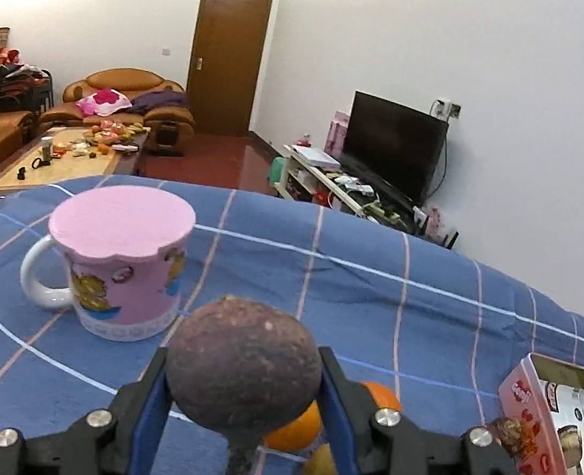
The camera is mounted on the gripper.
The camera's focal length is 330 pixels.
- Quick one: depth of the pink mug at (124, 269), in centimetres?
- Somewhere near 17.2 cm.
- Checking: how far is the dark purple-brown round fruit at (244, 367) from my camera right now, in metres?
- It's about 0.084 m away.
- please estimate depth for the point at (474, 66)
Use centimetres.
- The depth is 129.7 cm.
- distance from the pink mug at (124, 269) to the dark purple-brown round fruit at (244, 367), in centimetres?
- My estimate is 12.3 cm.
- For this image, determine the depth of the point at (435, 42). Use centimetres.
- 150.2 cm or so.
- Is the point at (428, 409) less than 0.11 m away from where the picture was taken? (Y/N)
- N
